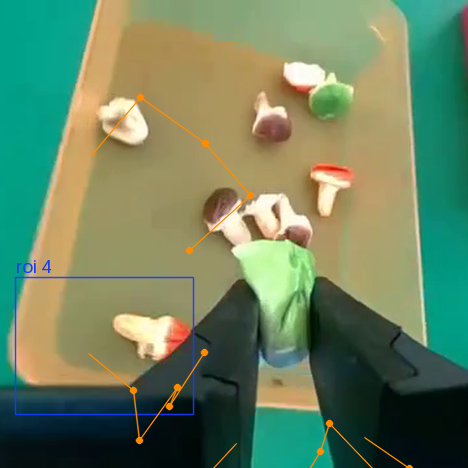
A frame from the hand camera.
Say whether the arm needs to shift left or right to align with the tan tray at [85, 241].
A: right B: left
B: left
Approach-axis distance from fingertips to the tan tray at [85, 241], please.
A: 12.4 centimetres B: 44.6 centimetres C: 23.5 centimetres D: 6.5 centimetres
A: 12.4 centimetres
